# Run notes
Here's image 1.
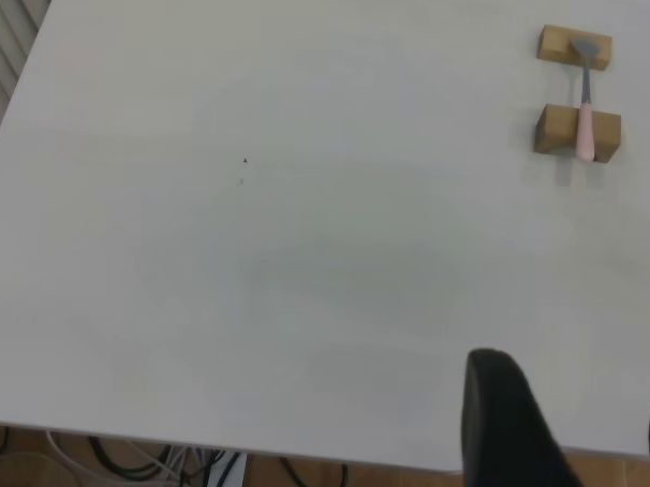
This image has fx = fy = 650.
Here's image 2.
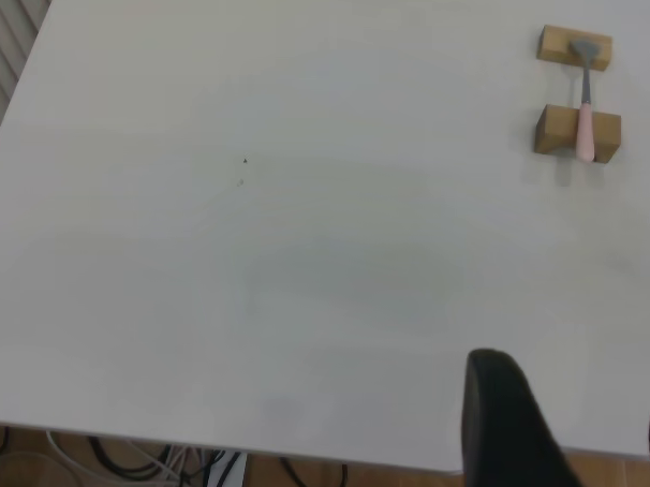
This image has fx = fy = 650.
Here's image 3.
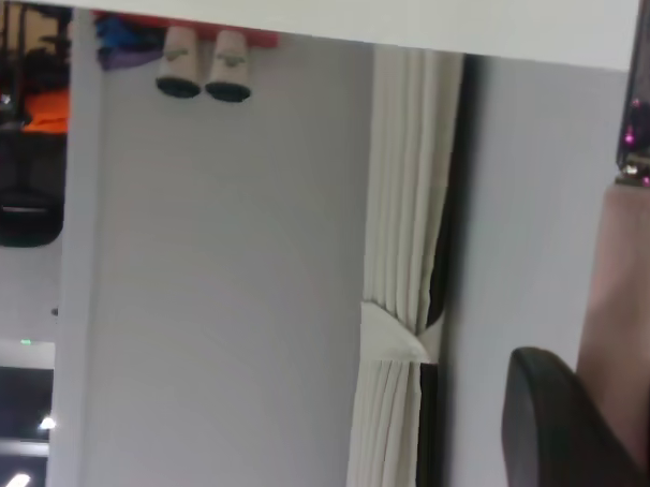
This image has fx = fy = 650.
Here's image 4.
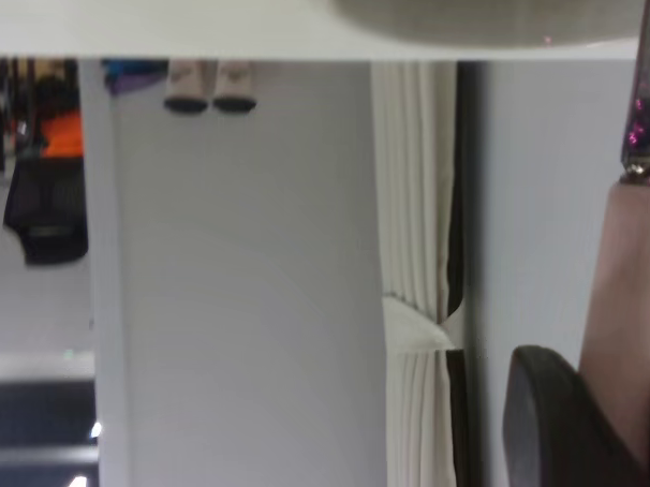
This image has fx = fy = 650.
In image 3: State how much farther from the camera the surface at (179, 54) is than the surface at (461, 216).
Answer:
201 mm, approximately.
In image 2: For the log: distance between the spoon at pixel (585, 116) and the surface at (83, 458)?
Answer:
Around 1051 mm.
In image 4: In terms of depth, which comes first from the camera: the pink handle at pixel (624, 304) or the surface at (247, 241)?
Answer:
It looks like the pink handle at pixel (624, 304) is nearer.
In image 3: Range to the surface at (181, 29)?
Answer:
Close to 1285 mm.
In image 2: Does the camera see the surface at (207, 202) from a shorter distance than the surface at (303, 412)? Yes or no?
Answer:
no
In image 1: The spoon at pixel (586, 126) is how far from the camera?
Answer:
Maybe 524 mm.
